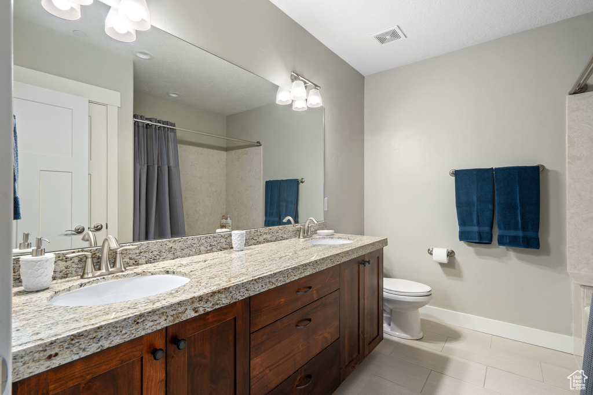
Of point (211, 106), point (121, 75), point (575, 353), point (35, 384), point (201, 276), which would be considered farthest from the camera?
point (575, 353)

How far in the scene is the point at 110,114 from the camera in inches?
46.3

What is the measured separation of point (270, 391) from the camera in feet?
3.62

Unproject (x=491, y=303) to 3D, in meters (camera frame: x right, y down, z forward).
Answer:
(1.70, 0.92, 2.46)

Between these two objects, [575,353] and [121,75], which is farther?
[575,353]

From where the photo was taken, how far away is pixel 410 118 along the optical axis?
2873 millimetres

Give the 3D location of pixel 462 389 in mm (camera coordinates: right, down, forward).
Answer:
(1014, 1171, 1720)

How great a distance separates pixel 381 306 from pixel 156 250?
1632 mm

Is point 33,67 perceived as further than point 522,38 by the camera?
No

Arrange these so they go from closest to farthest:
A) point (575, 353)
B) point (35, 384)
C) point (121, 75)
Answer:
point (35, 384) → point (121, 75) → point (575, 353)

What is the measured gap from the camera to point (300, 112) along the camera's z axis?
228 cm

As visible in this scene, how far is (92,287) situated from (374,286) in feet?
5.43

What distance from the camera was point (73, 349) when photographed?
594mm

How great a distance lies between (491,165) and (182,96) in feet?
8.24

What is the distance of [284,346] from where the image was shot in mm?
1177

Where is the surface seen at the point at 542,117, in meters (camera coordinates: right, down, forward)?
(1.96, -0.64, 2.25)

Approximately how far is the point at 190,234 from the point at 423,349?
1.97m

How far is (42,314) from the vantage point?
0.70 metres

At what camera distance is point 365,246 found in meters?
1.80

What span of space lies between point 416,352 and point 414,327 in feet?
0.80

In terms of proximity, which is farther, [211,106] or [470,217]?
[470,217]

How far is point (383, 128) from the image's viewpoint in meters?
3.04

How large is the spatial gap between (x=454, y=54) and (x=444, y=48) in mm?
130
